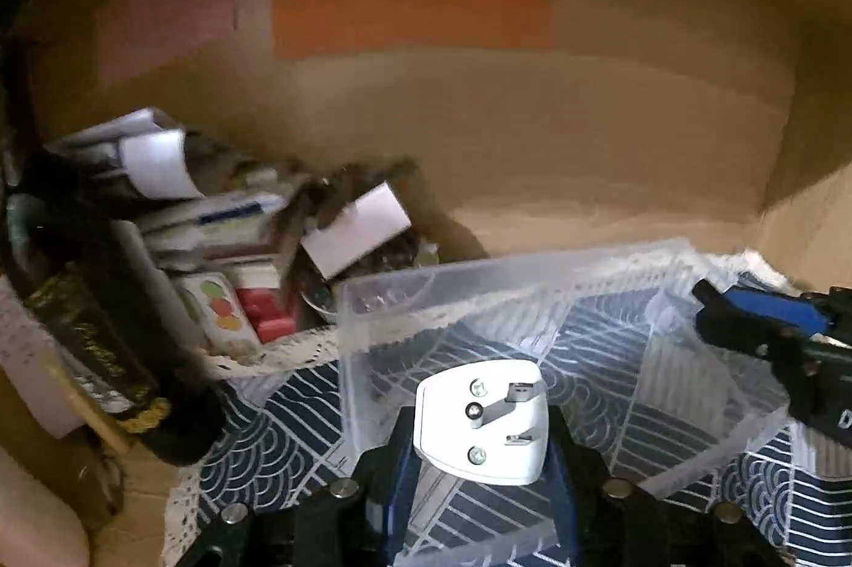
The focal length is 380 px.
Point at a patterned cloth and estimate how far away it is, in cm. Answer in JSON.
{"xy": [286, 448], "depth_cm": 19.3}
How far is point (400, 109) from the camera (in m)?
0.241
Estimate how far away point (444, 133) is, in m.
0.263
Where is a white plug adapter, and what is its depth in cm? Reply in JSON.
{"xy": [481, 428], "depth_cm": 10.3}
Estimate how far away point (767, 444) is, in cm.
20.8
